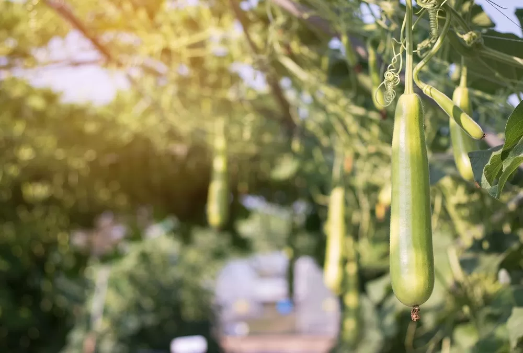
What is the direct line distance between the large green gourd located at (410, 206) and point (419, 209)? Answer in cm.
1.3 centimeters
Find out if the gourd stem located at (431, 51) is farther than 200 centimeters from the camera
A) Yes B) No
B
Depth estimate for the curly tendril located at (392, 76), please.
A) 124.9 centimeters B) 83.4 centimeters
A
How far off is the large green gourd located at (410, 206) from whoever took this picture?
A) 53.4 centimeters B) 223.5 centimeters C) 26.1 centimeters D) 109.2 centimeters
D
